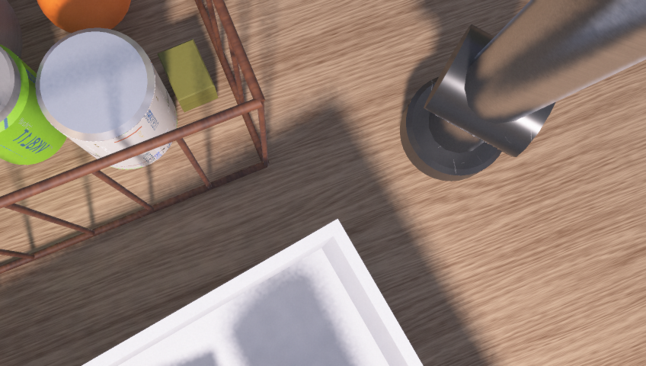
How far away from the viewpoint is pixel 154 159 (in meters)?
0.539

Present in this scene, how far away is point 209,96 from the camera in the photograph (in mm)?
545

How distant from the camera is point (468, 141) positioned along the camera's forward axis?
19.31 inches

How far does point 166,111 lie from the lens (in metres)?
0.498

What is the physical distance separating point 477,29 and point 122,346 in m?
0.285

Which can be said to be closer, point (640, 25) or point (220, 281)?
point (640, 25)

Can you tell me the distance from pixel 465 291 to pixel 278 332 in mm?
147

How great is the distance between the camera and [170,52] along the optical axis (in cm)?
52.7

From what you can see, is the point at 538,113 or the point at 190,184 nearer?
the point at 538,113

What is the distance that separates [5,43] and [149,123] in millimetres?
148

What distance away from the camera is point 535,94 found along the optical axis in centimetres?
33.1

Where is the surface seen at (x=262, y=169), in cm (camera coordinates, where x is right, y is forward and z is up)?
(-4.7, 55.3, 1.0)

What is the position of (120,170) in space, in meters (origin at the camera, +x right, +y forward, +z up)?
(-0.156, 0.546, 0.010)

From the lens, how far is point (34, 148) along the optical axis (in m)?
0.504

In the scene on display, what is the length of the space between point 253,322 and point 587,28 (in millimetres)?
360

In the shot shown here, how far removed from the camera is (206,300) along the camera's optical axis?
41.8cm

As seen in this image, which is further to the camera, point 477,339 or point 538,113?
point 477,339
